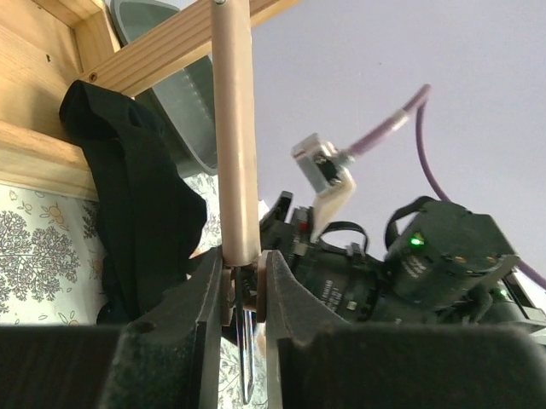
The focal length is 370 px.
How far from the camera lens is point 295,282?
10.4 centimetres

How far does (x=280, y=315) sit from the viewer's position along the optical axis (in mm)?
82

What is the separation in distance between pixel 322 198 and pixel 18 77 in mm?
281

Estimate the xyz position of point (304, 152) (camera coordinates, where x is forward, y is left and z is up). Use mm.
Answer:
(255, -21, 35)

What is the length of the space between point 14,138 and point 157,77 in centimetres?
16.8

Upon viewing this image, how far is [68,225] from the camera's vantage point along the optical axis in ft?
0.99

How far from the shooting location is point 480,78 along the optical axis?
78.3 cm

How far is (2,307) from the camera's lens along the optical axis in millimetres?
223

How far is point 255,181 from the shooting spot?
0.13 metres

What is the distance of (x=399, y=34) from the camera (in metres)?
0.80

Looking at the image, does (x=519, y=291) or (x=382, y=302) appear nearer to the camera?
(x=382, y=302)

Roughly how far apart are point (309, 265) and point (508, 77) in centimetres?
74.8

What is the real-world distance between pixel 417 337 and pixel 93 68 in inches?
16.71

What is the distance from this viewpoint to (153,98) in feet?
1.39

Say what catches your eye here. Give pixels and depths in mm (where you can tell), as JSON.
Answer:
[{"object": "clip", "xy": [246, 358], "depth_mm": 126}, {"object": "hanger", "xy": [234, 128]}]

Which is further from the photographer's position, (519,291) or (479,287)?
(519,291)

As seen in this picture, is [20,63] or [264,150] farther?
[264,150]

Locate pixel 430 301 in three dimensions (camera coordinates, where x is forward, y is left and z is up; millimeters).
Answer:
(252, -105, -65)
